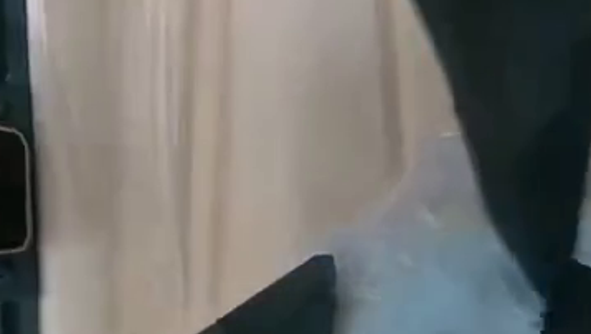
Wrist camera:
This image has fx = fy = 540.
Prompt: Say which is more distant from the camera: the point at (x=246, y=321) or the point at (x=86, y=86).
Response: point at (x=86, y=86)

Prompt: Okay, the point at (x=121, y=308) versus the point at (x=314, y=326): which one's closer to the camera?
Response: point at (x=314, y=326)

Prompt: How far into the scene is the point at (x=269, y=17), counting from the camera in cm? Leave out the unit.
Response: 20.4

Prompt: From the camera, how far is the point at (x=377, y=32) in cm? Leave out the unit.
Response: 19.7

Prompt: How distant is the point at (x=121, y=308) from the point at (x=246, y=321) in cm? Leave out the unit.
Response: 14.5

